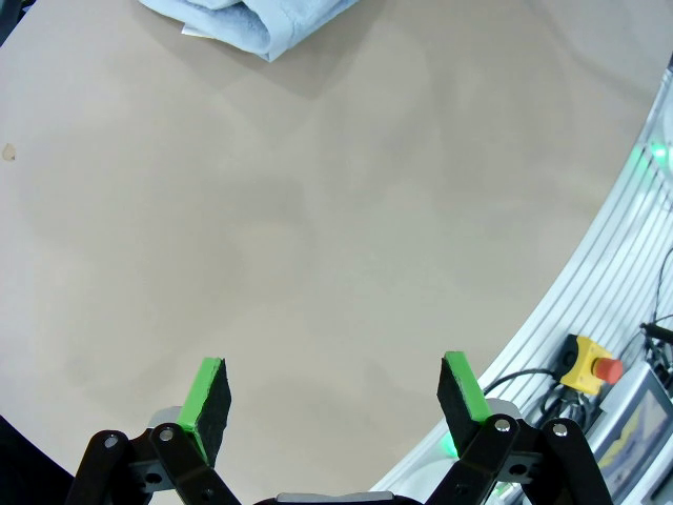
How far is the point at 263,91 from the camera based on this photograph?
284mm

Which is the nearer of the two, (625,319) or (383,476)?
(383,476)

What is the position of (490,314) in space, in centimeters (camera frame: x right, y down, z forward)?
(15.0, 5.4, 34.7)

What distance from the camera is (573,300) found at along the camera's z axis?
0.52 m

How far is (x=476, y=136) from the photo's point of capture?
0.32m

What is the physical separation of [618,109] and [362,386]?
43.1cm

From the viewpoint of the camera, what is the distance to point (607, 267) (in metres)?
0.53

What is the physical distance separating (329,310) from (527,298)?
7.93 inches

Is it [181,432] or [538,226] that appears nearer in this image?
[181,432]

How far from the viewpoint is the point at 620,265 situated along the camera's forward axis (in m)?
0.54

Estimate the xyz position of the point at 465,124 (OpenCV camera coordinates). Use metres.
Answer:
(0.116, -0.120, 0.316)

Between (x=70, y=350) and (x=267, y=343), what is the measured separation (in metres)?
0.19

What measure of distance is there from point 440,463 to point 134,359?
0.46 m

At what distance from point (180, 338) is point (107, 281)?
0.263 feet

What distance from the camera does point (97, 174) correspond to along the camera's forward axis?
10.67 inches

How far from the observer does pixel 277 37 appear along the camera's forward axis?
0.878 ft

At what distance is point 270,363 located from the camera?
1.047ft

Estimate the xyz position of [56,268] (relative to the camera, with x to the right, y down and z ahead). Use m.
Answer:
(-0.248, 0.009, 0.275)

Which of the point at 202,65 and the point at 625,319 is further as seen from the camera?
the point at 625,319

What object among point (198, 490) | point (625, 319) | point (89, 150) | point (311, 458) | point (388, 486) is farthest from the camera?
point (625, 319)

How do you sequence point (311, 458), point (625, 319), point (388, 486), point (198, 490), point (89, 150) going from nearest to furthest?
point (198, 490), point (89, 150), point (311, 458), point (388, 486), point (625, 319)

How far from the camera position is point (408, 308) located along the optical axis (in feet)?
1.09

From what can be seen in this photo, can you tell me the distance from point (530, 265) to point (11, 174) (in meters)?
0.51
